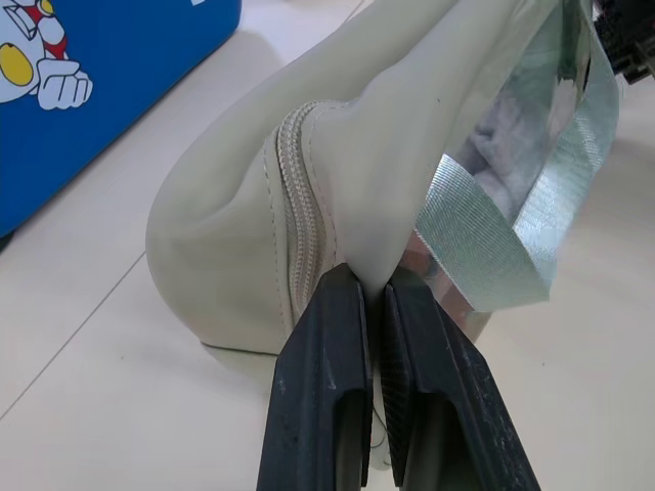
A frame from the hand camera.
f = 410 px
Estimate the distance from the camera to the surface at <469, 248>. Give it in meters.
Answer: 0.118 m
How far into the scene is the surface at <362, 185>, counting from the camera? Give it in meters.
Answer: 0.083 m
What's the length of the vector from the surface at <372, 205> to the surface at <256, 116>? Give it in meters.
Answer: 0.051 m
distance from camera to the surface at <404, 286>? Give it in meters.
Answer: 0.080 m
When you look at this picture and think about how far things are from the camera, which would you say is nearer, the surface at <132, 363> or the surface at <256, 116>?
Answer: The surface at <256, 116>
What's the distance to the surface at <415, 140> from the camera position? Give it in meters.
Answer: 0.084 m
Distance from the surface at <132, 363> to the surface at <469, 248>? Give it in meters.
Answer: 0.210 m
If I'm looking through this camera, how far away is the surface at <372, 205>? Give it in meters.
Answer: 0.082 m
